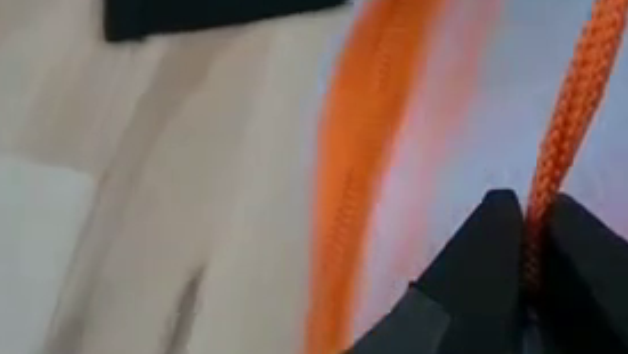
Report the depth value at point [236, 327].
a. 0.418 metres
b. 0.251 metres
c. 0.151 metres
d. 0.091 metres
b.
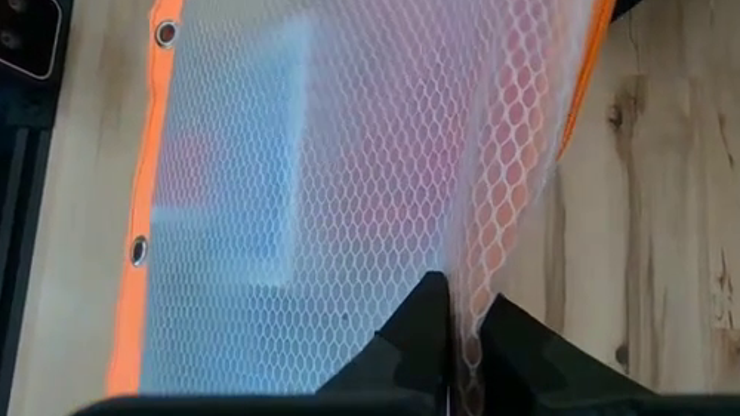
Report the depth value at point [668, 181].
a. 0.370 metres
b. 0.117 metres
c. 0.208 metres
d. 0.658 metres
c.
